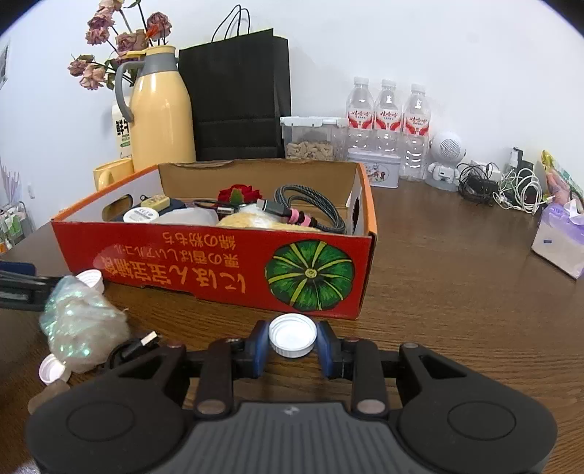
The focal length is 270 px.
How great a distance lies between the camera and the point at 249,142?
53.0 cm

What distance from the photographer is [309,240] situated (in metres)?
0.163

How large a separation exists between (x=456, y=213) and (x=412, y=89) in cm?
29.8

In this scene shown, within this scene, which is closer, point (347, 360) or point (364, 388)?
point (364, 388)

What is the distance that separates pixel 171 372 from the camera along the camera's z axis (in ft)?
0.231

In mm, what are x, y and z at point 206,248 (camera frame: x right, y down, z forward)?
(-60, -11, 181)

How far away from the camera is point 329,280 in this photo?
177 millimetres

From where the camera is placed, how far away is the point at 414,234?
12.71 inches

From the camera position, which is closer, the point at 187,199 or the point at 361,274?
the point at 361,274

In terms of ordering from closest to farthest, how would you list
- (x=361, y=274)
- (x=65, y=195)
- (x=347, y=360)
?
(x=347, y=360) < (x=361, y=274) < (x=65, y=195)

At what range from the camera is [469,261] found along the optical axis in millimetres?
266

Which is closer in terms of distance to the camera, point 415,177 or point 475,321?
point 475,321

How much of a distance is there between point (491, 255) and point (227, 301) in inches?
12.40

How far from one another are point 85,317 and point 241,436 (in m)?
0.143

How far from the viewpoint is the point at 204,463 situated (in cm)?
3.8

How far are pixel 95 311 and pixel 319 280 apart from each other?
5.88 inches

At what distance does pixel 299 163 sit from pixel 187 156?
27.3 centimetres

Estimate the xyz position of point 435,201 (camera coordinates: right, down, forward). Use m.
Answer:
(0.265, -0.116, 0.446)

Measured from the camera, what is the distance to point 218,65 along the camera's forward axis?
458mm

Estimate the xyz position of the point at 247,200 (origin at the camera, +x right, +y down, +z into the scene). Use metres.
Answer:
(-0.048, -0.067, 0.280)

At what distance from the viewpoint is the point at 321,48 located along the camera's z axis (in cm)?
47.4

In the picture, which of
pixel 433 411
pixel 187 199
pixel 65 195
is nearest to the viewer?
pixel 433 411

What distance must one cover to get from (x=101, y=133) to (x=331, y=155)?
0.844 meters
